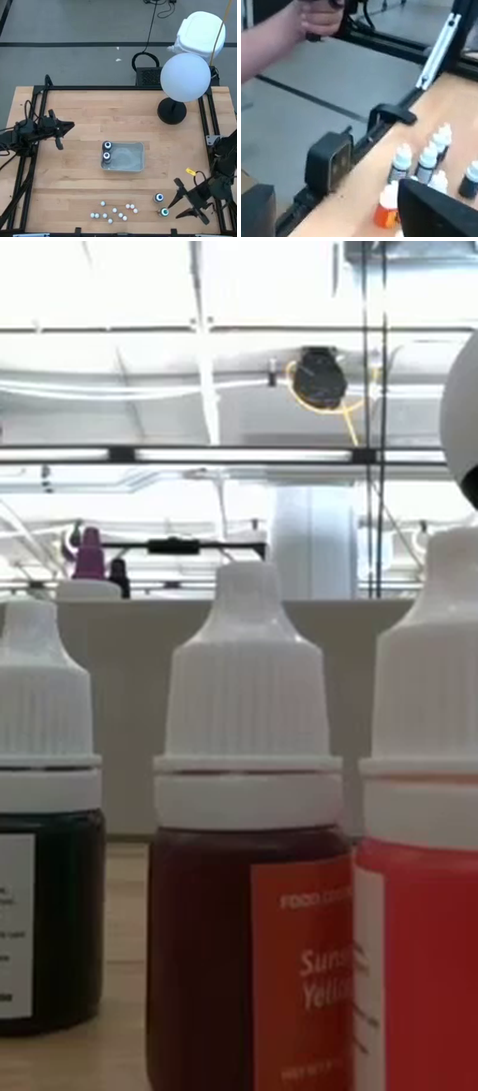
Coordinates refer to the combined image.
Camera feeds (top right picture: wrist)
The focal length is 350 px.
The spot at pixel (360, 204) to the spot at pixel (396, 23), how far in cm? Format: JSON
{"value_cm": 385}
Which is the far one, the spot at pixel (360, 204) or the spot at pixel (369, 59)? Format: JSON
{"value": "spot at pixel (369, 59)"}
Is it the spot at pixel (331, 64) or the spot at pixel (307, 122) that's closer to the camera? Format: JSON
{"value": "spot at pixel (307, 122)"}
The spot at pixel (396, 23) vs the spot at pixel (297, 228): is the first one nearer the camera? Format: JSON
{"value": false}
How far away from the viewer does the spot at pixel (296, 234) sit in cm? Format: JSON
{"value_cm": 30}
